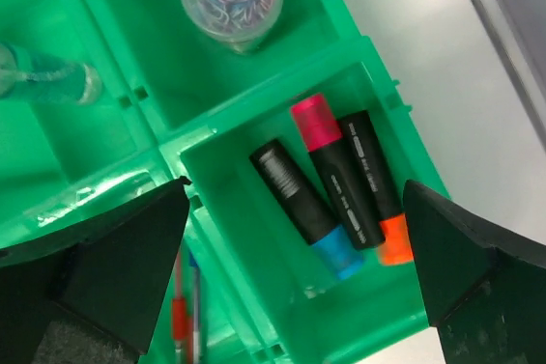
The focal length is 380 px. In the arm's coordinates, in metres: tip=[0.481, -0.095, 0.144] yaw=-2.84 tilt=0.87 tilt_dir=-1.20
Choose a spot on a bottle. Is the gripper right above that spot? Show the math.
Bottle: pixel (24, 75)
Going straight down, the gripper lands at: (314, 170)
Gap right in the image ≈ -0.156 m
Gap up in the image ≈ 0.056 m
Image right, in the arm's axes = (cos(yaw), sin(yaw)) = (cos(-2.84), sin(-2.84)) = (-0.955, -0.297)
Image up, in the arm's axes = (-sin(yaw), cos(yaw)) = (0.297, -0.955)
Move = gap right · image right + gap up · image up = -0.156 · (-0.955, -0.297) + 0.056 · (0.297, -0.955) = (0.166, -0.007) m
Target = tip + move = (0.481, -0.095) + (0.166, -0.007) = (0.647, -0.102) m
Distance to move = √(0.166² + (-0.007)²) = 0.166 m
Lined up (within 0.02 m)? 0.166 ≥ 0.02, so no
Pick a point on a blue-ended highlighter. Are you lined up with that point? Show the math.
Blue-ended highlighter: pixel (299, 199)
Going straight down, the gripper lands at: (314, 170)
Gap right in the image ≈ -0.010 m
Gap up in the image ≈ -0.020 m
Image right, in the arm's axes = (cos(yaw), sin(yaw)) = (cos(-2.84), sin(-2.84)) = (-0.955, -0.297)
Image up, in the arm's axes = (-sin(yaw), cos(yaw)) = (0.297, -0.955)
Move = gap right · image right + gap up · image up = -0.010 · (-0.955, -0.297) + (-0.020) · (0.297, -0.955) = (0.004, 0.022) m
Target = tip + move = (0.481, -0.095) + (0.004, 0.022) = (0.485, -0.073) m
Distance to move = √(0.004² + 0.022²) = 0.022 m
Lined up (within 0.02 m)? 0.022 ≥ 0.02, so no
